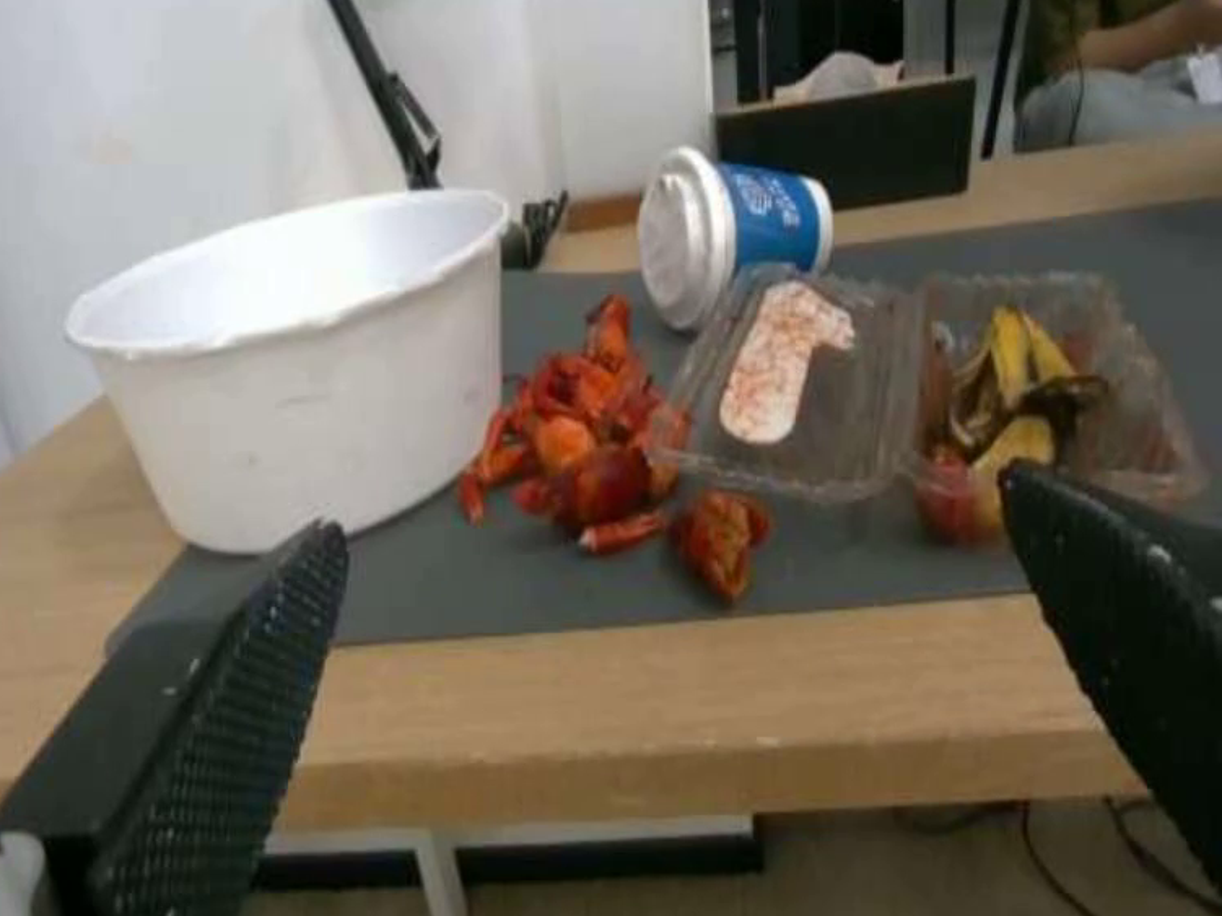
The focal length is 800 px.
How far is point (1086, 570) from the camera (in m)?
0.102
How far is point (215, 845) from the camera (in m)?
0.084
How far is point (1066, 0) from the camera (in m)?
1.498
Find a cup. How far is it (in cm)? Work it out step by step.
Position in the image: (729, 226)
Edges: (639, 263), (812, 179)
Apparent size = √((812 - 639)² + (263 - 179)²) = 192 px
Actual size ≈ 12.7 cm
Distance from the camera = focal length × actual size / apparent size = 800 × 12.7 / 192 = 52.9 cm
